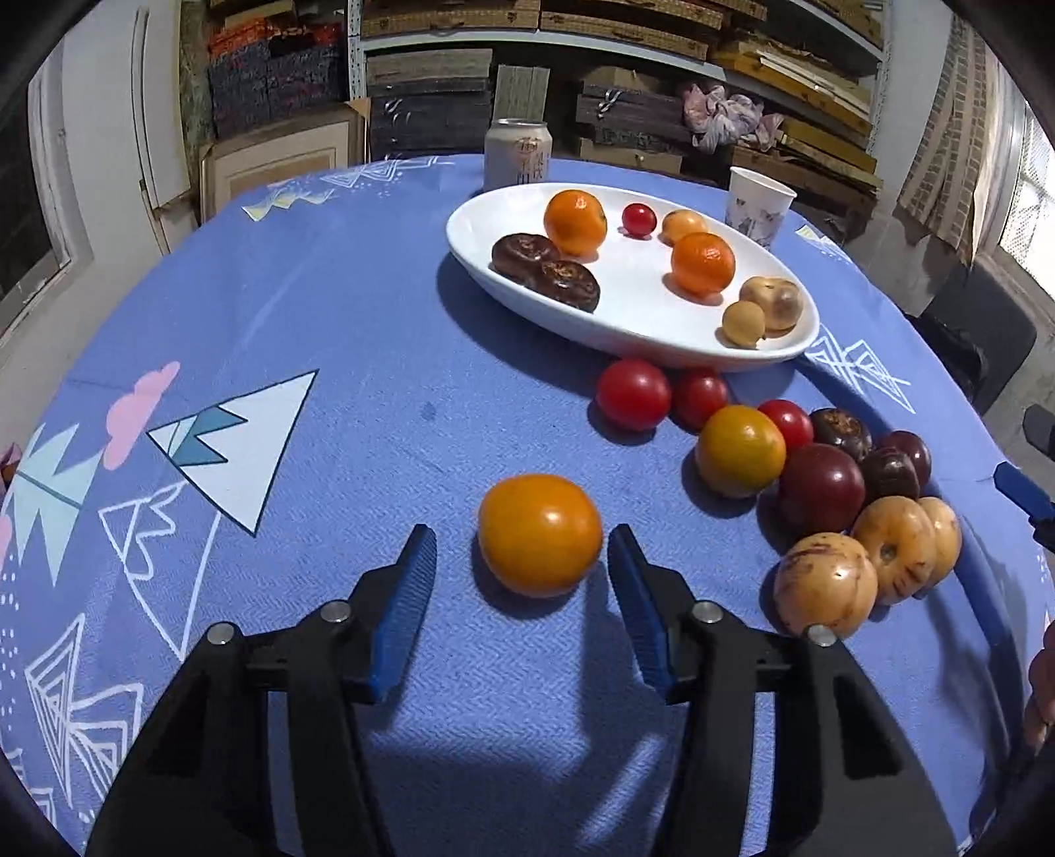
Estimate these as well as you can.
### Compared to 0.7 inches, is the round orange-yellow tomato wider? (yes/no)
yes

